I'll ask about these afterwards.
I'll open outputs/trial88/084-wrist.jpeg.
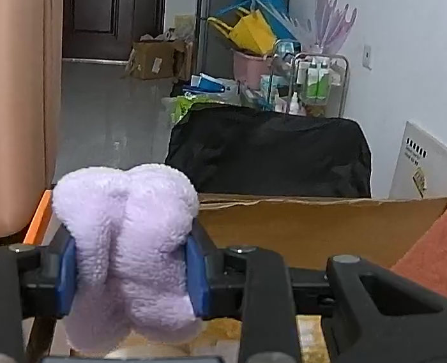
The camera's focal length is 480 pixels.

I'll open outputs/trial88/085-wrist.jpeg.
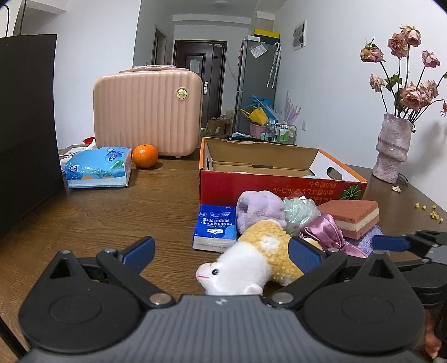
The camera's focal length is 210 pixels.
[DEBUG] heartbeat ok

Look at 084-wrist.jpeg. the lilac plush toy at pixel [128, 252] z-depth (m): 0.13
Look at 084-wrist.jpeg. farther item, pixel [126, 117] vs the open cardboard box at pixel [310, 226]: pixel [126, 117]
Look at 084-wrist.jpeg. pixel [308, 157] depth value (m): 1.16
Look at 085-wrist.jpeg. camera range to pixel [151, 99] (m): 0.47
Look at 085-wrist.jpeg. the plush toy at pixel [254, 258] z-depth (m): 0.19
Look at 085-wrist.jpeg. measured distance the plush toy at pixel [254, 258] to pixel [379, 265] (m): 0.13
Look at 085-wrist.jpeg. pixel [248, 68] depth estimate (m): 2.65
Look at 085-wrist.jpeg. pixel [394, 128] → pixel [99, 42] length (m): 3.16
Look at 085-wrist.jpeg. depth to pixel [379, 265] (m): 0.07
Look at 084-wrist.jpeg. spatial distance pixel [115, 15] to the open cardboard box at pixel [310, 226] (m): 4.40
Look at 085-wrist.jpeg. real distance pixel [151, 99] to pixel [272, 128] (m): 1.83
